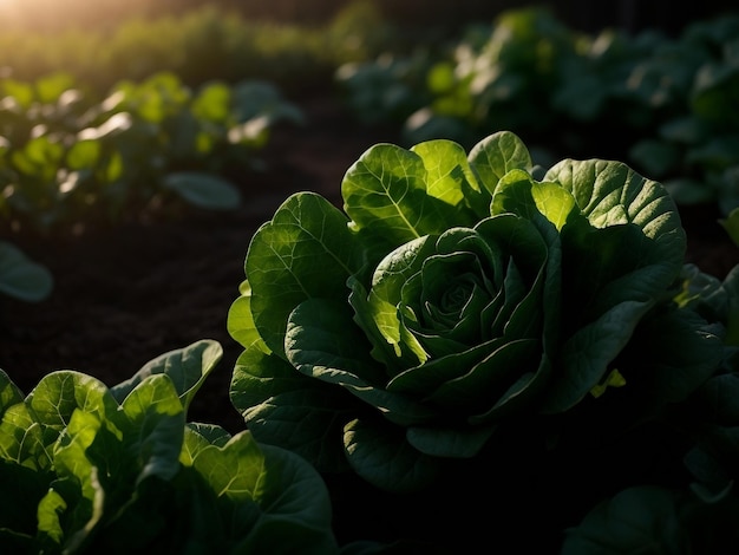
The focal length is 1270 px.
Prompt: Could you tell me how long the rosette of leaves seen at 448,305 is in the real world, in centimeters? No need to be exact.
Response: 28 centimeters.

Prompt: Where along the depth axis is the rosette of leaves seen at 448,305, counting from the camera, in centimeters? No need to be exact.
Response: 75 centimeters.

